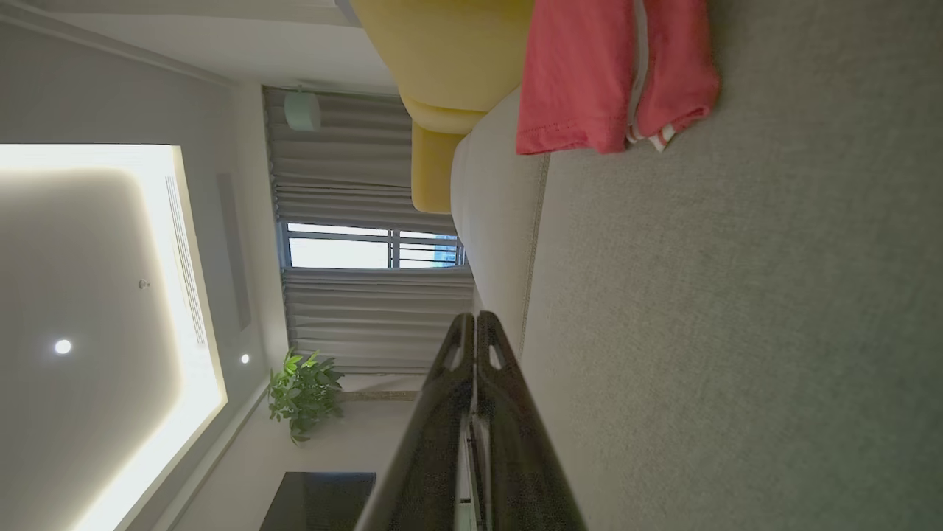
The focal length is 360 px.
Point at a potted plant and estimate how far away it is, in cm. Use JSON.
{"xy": [306, 395], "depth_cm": 326.7}
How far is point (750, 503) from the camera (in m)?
0.13
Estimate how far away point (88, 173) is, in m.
1.96
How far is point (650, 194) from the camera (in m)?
0.19
